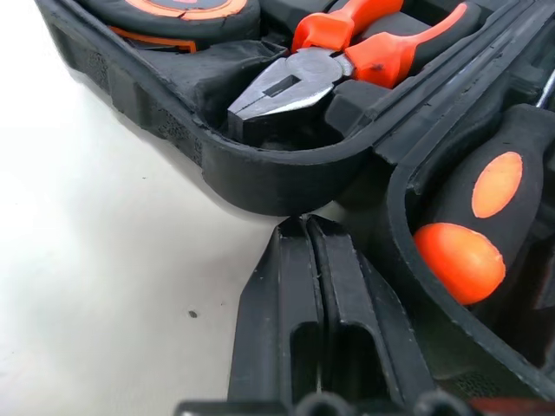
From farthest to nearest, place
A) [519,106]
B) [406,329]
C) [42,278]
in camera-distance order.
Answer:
[519,106] > [42,278] > [406,329]

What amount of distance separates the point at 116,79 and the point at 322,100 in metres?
0.058

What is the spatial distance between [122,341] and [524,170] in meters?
0.109

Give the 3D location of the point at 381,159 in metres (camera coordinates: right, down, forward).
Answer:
(0.025, -0.012, 0.082)

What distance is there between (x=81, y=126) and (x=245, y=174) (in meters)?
0.067

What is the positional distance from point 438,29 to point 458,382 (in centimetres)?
11.3

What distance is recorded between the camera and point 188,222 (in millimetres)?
97

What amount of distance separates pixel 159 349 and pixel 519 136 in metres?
0.114

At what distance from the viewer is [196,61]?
0.101 m

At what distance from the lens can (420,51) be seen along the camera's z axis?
112mm

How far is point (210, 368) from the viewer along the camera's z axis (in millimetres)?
77

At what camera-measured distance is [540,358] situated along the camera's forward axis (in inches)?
2.92

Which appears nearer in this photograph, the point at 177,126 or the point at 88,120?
the point at 177,126

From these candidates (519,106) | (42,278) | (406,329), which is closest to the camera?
(406,329)

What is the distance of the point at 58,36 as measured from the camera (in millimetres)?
105

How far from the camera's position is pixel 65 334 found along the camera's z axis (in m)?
0.077

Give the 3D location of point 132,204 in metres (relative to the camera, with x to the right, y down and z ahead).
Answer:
(-0.042, -0.001, 0.098)

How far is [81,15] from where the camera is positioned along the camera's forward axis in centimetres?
9.5

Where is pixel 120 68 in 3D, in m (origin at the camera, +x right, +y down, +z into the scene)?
(-0.041, -0.037, 0.089)

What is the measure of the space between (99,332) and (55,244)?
2.7cm

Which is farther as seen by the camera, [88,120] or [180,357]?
[88,120]

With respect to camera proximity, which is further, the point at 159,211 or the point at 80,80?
the point at 80,80

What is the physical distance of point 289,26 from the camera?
121 mm
